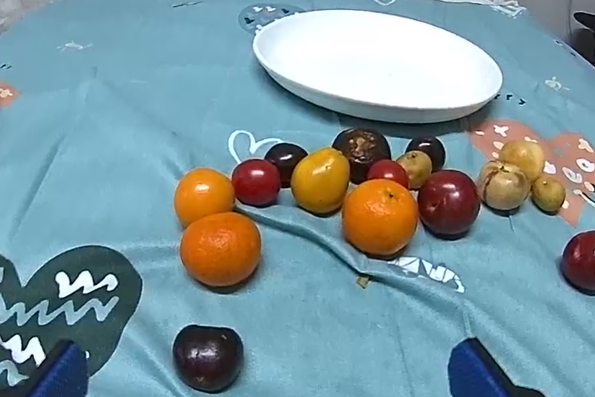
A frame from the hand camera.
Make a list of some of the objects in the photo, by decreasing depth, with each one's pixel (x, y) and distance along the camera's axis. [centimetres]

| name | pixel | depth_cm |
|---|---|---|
| white oval plate | [365, 64] | 45.1 |
| dark purple plum | [285, 156] | 29.9 |
| yellow fruit | [528, 156] | 29.6 |
| yellow fruit | [418, 165] | 29.5 |
| red cherry tomato | [387, 169] | 28.5 |
| yellow fruit | [548, 193] | 28.3 |
| red cherry tomato | [256, 182] | 28.2 |
| yellow fruit | [503, 186] | 27.6 |
| yellow fruit | [319, 181] | 27.2 |
| dark purple plum | [207, 359] | 18.8 |

